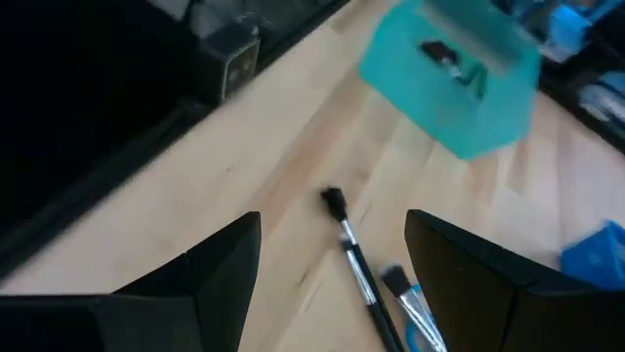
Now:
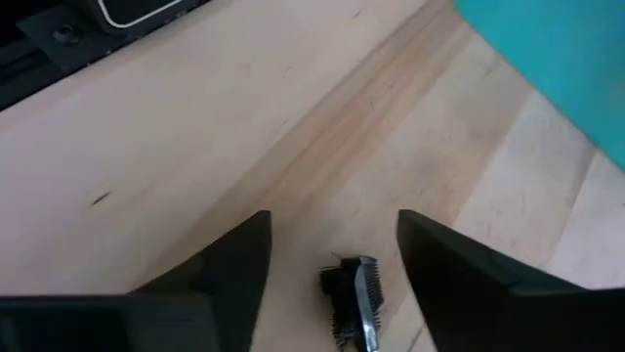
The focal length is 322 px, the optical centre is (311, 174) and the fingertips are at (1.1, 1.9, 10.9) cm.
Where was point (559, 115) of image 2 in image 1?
[416, 126]
